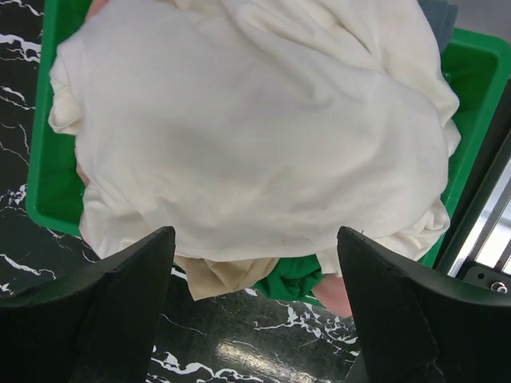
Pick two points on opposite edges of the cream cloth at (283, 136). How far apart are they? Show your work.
True size ≈ 28.6 cm
Endpoints: (77, 136), (458, 136)
Apparent size = 458 − 77 = 381 px
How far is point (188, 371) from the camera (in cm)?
38.0
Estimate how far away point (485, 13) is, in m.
0.279
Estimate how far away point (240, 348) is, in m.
0.367
